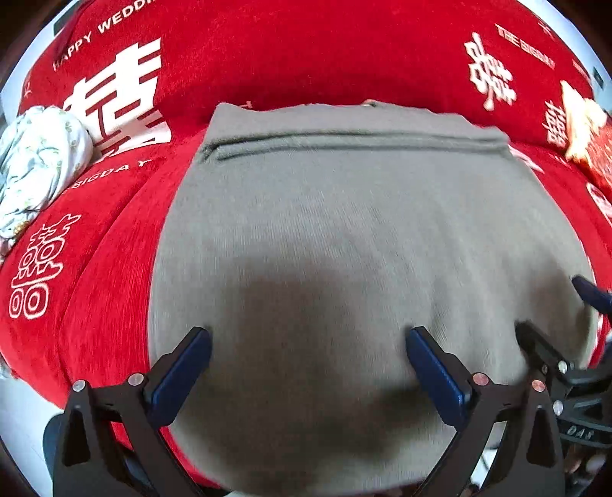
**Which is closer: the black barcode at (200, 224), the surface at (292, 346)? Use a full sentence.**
This photo doesn't show any black barcode.

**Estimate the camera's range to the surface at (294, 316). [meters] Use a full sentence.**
The estimated depth of the surface at (294, 316) from the camera is 0.114 meters.

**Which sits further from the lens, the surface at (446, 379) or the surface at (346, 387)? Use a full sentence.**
Comparing the surface at (446, 379) and the surface at (346, 387), the more distant object is the surface at (346, 387).

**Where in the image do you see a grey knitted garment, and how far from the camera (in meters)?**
(344, 237), 0.138 meters

